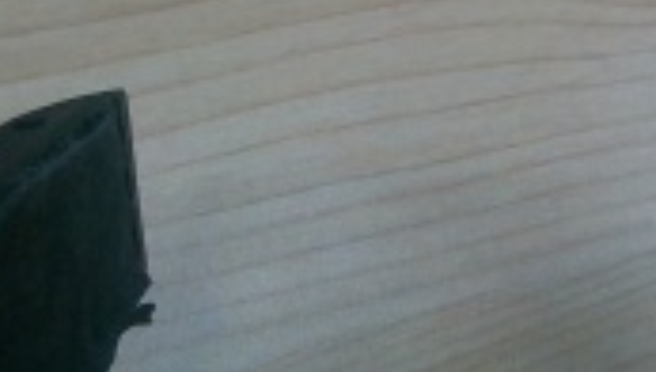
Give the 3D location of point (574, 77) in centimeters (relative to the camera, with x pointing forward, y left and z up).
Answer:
(14.8, -4.6, 2.0)

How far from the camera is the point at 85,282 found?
8.3 cm

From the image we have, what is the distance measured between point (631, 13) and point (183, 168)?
9.0 cm

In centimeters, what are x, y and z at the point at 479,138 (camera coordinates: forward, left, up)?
(14.2, -2.7, 0.8)

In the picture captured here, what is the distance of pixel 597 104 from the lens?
0.14m

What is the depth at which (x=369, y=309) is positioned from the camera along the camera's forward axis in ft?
0.42

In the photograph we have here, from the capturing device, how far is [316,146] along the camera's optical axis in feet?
0.47

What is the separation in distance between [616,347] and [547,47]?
5.9 cm

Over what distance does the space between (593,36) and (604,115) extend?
0.75 inches

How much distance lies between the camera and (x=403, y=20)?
0.512 ft

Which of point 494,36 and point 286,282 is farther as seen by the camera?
point 494,36

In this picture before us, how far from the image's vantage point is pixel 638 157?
0.14 meters

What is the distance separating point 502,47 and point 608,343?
5.9 cm

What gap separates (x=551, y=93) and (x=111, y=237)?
88mm

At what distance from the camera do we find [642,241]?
0.429 feet

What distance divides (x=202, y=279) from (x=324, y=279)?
0.72 inches

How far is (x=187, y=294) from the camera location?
0.13 meters

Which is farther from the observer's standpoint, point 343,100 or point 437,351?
point 343,100

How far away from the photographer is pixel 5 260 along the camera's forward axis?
72 millimetres

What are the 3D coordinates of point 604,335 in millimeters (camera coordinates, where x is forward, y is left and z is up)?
(123, -42, -23)

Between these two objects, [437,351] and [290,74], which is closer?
[437,351]
